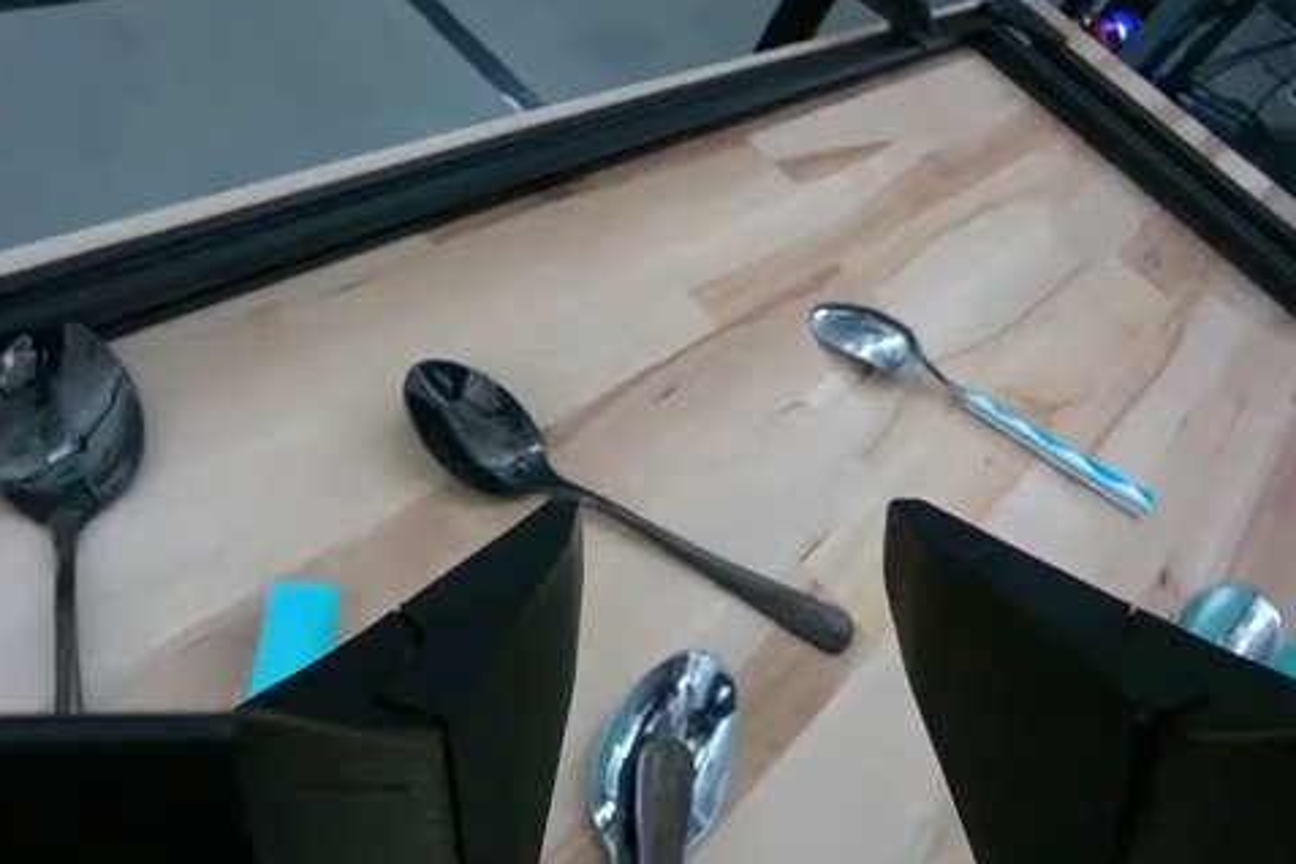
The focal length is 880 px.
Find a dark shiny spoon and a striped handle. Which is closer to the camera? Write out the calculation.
Dark shiny spoon: pixel (55, 403), depth ~ 22.8 cm
Striped handle: pixel (1069, 460), depth ~ 39.8 cm
Depths: 22.8 < 39.8
Answer: dark shiny spoon
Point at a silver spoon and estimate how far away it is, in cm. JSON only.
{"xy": [851, 327], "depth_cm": 39.8}
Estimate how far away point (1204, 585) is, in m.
0.389
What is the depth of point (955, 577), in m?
0.085
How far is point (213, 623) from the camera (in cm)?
23.1
